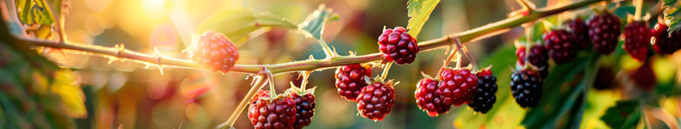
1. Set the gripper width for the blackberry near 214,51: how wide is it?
roughly 0.9 inches
